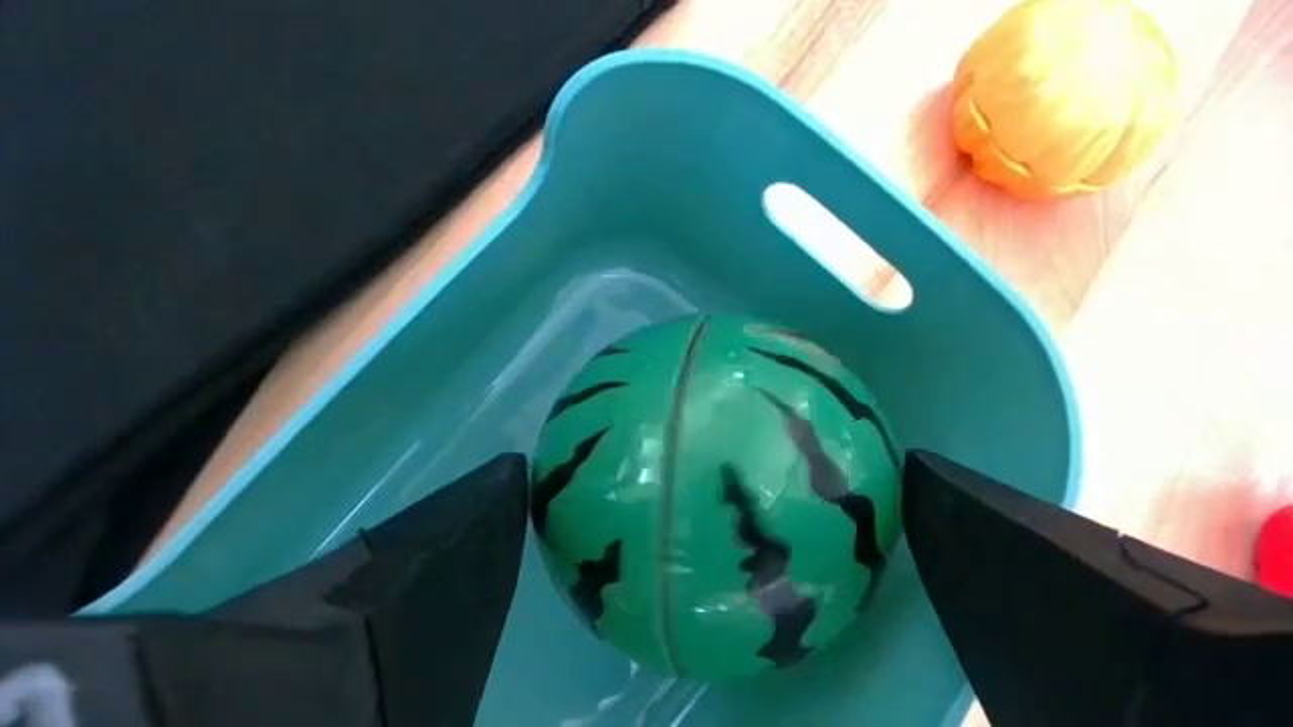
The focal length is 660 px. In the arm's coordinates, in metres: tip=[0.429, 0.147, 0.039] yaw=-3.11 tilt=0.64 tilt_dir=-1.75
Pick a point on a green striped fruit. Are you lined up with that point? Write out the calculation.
Green striped fruit: at (714, 491)
Spot straight below the gripper: (711, 479)
Gap right in the picture ~ -0.004 m
Gap up in the picture ~ -0.004 m
Picture right, in the arm's axes = (cos(yaw), sin(yaw)) = (cos(-3.11), sin(-3.11)) = (-1.000, -0.032)
Picture up, in the arm's axes = (-sin(yaw), cos(yaw)) = (0.032, -1.000)
Move = gap right * picture right + gap up * picture up = -0.004 * (-1.000, -0.032) + (-0.004) * (0.032, -1.000) = (0.004, 0.004) m
Target = tip + move = (0.429, 0.147) + (0.004, 0.004) = (0.433, 0.151) m
Length of the move = sqrt(0.004**2 + 0.004**2) = 0.006 m
Lined up (within 0.02 m)? 0.006 < 0.02, so yes
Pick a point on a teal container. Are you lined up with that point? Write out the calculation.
Teal container: at (950, 334)
Spot straight below the gripper: (711, 479)
Gap right in the picture ~ 0.046 m
Gap up in the picture ~ 0.027 m
Picture right, in the arm's axes = (cos(yaw), sin(yaw)) = (cos(-3.11), sin(-3.11)) = (-1.000, -0.032)
Picture up, in the arm's axes = (-sin(yaw), cos(yaw)) = (0.032, -1.000)
Move = gap right * picture right + gap up * picture up = 0.046 * (-1.000, -0.032) + 0.027 * (0.032, -1.000) = (-0.045, -0.028) m
Target = tip + move = (0.429, 0.147) + (-0.045, -0.028) = (0.384, 0.119) m
Length of the move = sqrt((-0.045)**2 + (-0.028)**2) = 0.053 m
Lined up (within 0.02 m)? 0.053 >= 0.02, so no
